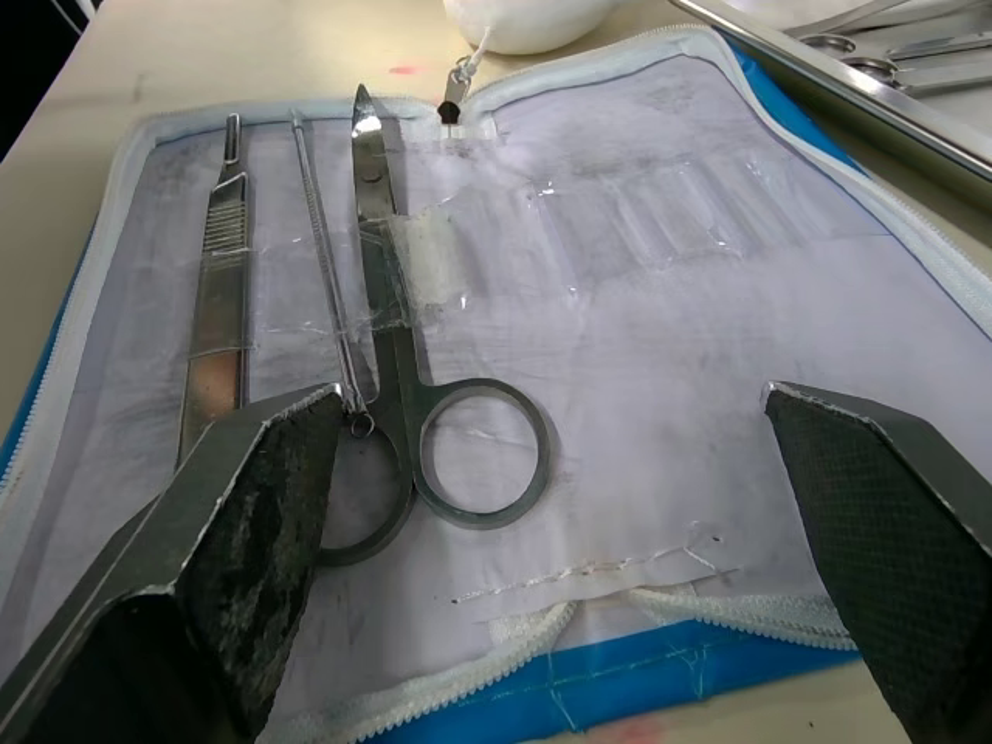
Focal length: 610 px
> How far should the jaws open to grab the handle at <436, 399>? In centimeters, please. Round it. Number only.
2
